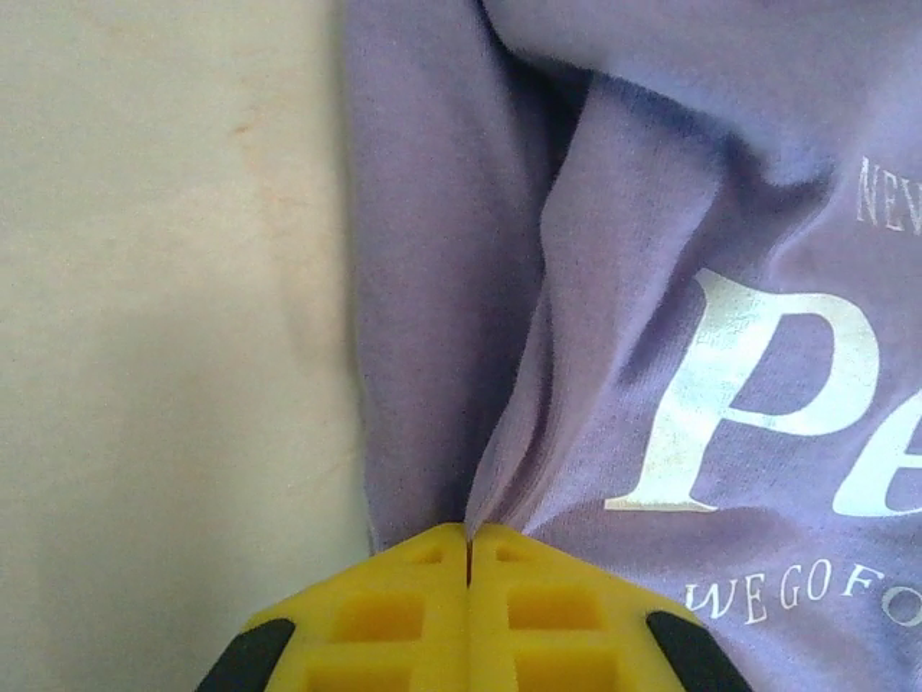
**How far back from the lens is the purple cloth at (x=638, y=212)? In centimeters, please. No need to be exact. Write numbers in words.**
Nine centimetres

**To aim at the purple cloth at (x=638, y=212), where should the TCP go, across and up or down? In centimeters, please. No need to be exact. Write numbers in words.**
Right: three centimetres / up: five centimetres

